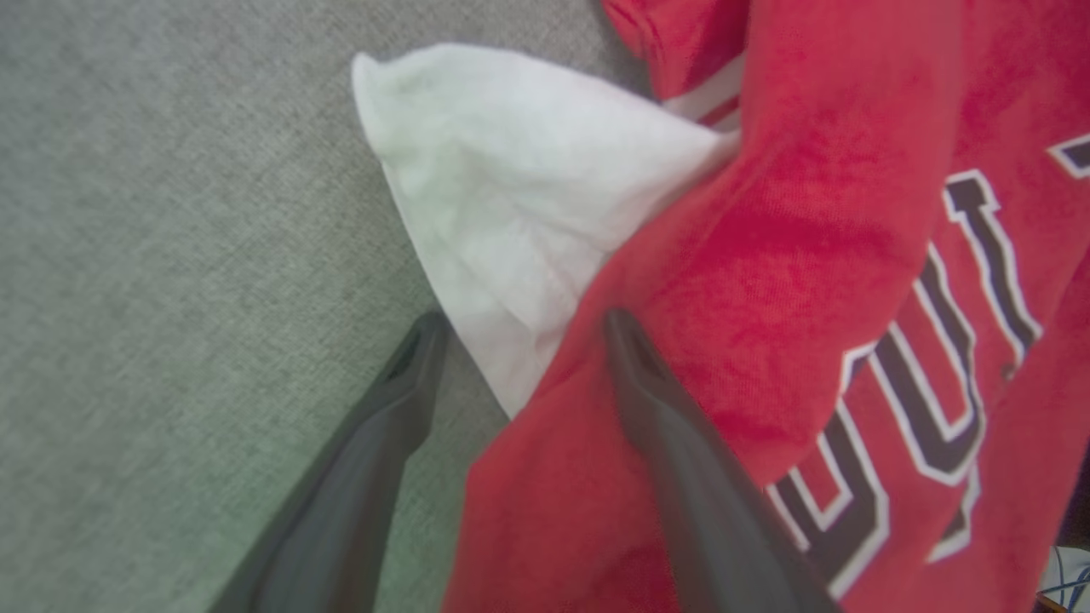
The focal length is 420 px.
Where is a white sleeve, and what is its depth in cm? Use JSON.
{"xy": [511, 197], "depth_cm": 9.1}
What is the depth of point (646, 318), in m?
0.094
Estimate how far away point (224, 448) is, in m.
0.087
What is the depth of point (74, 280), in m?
0.080
